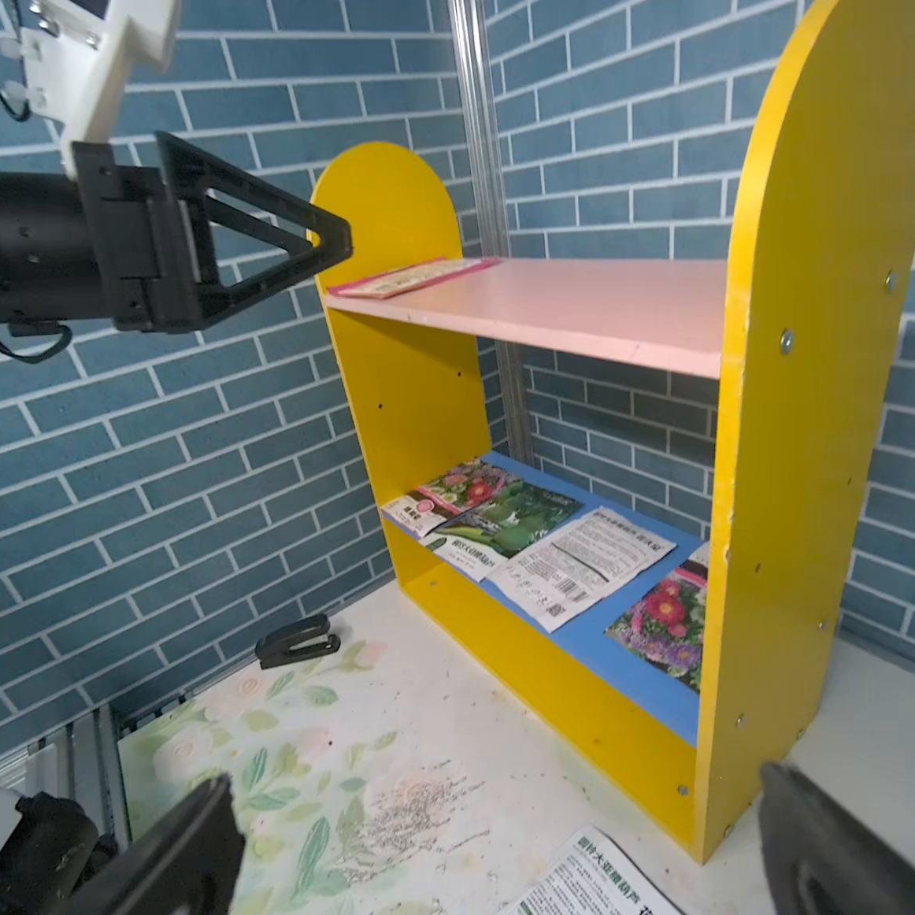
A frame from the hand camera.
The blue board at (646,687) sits 36.6 centimeters from the gripper's fingertips.
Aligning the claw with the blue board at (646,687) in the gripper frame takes 12.7 centimeters right and 23.2 centimeters down.
